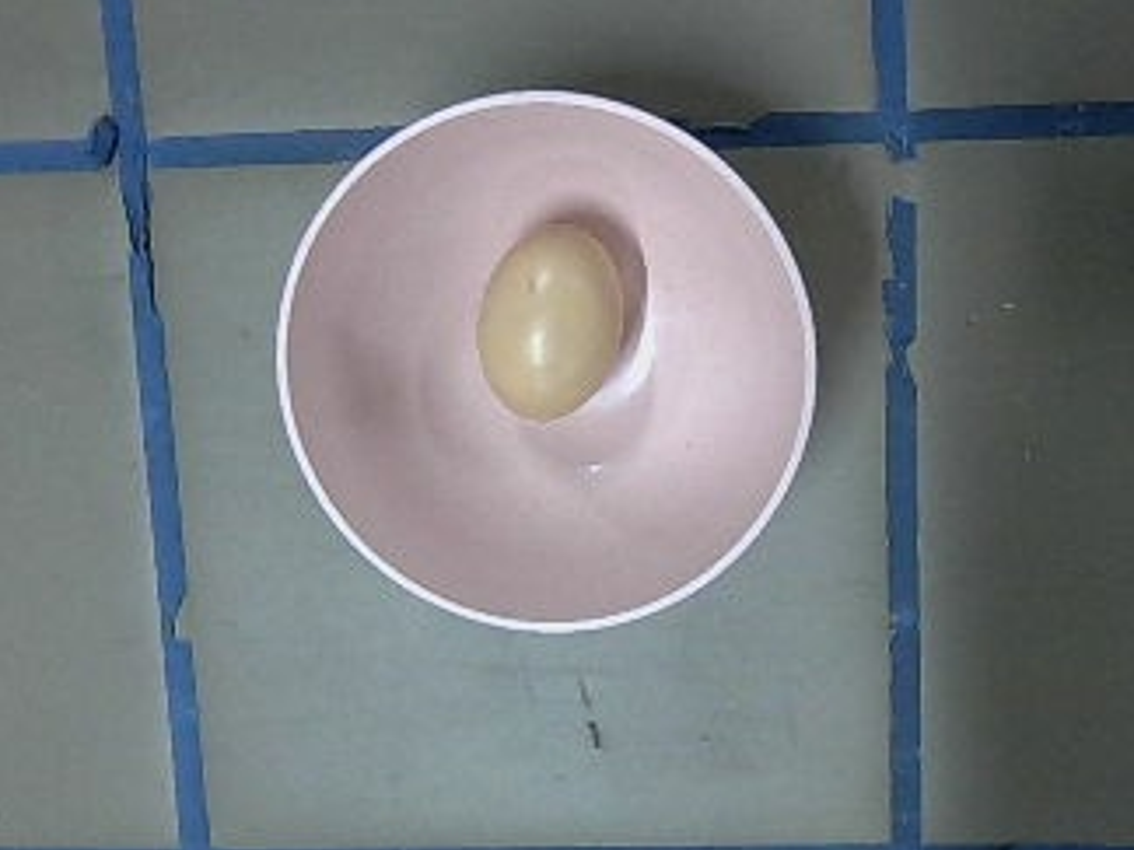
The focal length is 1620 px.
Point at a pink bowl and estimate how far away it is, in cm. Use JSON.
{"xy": [568, 522], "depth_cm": 50.3}
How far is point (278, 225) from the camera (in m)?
0.51
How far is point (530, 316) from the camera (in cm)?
47.1
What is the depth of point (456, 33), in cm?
49.8
